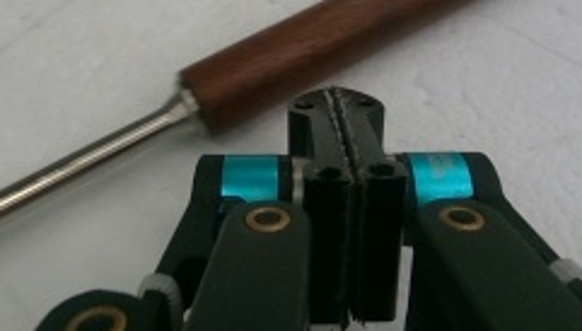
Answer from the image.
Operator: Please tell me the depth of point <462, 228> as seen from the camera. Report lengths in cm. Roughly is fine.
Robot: The depth is 7 centimetres.
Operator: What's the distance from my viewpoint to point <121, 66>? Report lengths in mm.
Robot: Its depth is about 131 millimetres.
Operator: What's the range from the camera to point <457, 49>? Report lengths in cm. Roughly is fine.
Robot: That's 13 centimetres.
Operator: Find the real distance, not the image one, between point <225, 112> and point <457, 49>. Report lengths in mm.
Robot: I'd say 62 millimetres.
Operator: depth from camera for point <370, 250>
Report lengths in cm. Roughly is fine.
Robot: I'd estimate 8 centimetres.
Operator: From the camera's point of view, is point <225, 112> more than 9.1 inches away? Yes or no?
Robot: No.
